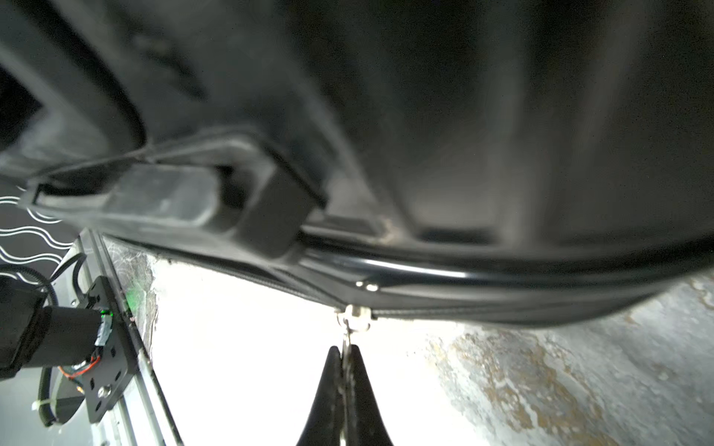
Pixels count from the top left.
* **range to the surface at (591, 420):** 12.5 centimetres
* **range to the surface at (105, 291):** 36.9 centimetres
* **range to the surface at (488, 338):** 15.5 centimetres
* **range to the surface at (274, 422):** 19.7 centimetres
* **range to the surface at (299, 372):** 20.3 centimetres
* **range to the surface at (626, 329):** 13.0 centimetres
